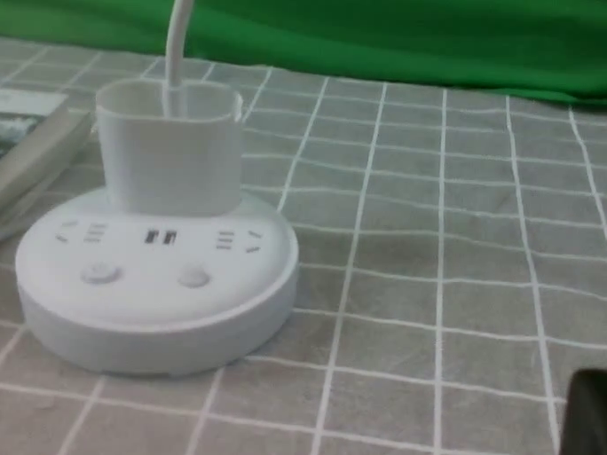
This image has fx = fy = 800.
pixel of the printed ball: Not in view.
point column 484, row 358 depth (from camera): 14.7 in.
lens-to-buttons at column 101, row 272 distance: 14.4 in.
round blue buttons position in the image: No round blue buttons in this image.
